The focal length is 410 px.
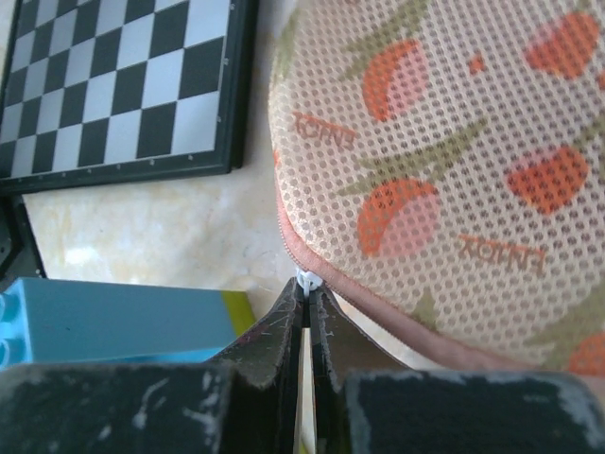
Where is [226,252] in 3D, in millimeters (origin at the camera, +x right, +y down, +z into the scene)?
(-45, 15, 248)

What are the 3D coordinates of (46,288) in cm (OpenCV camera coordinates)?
(-8.9, 2.2, 14.4)

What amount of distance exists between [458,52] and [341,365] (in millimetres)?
104

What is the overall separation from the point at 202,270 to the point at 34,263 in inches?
8.06

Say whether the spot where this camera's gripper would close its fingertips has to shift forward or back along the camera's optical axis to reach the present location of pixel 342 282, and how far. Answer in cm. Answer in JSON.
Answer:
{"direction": "back", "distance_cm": 2.9}

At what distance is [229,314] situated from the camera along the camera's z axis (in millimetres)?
215

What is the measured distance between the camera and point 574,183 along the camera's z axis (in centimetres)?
10.6

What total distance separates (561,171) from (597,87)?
26mm

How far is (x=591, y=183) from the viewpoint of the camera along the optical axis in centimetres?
10.4

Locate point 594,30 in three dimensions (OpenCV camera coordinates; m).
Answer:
(0.083, -0.056, 0.111)

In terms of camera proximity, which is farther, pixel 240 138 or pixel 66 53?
pixel 66 53

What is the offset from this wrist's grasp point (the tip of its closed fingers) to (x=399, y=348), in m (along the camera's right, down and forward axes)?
(0.041, 0.033, 0.034)

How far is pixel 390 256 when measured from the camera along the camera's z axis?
11.7 centimetres

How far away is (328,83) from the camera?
13.4cm

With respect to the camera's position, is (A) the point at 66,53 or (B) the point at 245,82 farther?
(A) the point at 66,53

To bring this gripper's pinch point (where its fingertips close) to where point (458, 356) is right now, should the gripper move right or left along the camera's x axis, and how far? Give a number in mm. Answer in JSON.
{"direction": "right", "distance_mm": 40}

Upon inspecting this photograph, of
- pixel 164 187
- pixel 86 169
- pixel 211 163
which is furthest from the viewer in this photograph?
pixel 86 169

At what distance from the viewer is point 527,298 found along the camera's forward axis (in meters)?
0.105

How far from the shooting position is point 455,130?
12.1 centimetres

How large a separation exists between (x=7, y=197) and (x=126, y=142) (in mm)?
207

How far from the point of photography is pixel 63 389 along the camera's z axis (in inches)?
1.30

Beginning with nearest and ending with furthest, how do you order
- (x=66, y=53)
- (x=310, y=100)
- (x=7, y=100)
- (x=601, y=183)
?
(x=601, y=183)
(x=310, y=100)
(x=66, y=53)
(x=7, y=100)

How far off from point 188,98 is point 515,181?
20.6 centimetres

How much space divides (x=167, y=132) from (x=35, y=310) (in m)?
0.153

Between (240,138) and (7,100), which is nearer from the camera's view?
(240,138)

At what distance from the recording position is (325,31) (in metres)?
0.138

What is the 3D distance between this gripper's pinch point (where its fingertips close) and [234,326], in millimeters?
80
